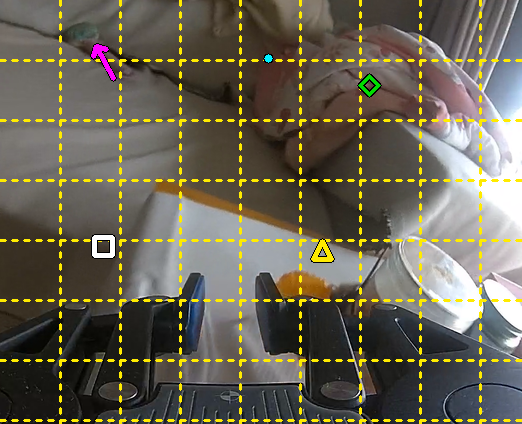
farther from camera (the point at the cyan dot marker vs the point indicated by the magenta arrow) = point at the cyan dot marker
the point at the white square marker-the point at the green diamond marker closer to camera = point at the white square marker
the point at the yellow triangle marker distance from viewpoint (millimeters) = 375
